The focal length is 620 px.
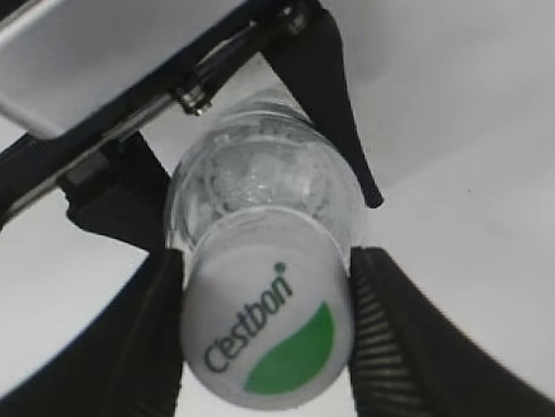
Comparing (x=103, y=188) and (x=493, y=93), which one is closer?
(x=103, y=188)

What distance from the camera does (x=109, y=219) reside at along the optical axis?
188mm

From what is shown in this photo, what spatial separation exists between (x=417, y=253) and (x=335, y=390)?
78 mm

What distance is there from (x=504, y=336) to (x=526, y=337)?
0.010 meters

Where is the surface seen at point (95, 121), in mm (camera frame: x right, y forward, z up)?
(-52, 178, 25)

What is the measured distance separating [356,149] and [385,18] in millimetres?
95

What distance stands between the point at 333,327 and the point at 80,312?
8.68 inches

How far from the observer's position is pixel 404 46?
0.887 ft

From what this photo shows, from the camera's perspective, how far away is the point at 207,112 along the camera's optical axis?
0.904ft

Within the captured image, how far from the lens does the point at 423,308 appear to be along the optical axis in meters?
0.095

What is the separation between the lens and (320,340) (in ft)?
0.351

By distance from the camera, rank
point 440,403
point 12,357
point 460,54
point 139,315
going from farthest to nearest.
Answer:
1. point 12,357
2. point 460,54
3. point 139,315
4. point 440,403

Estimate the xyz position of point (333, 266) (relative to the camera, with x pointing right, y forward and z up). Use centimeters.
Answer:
(1.0, 11.1, -1.0)

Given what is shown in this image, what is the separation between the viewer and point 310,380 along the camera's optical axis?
0.354ft

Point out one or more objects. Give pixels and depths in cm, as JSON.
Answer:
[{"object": "cap", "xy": [269, 322], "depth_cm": 10.6}]

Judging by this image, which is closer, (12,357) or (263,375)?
(263,375)

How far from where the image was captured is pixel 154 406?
9.5 cm

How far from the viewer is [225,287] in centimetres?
10.6
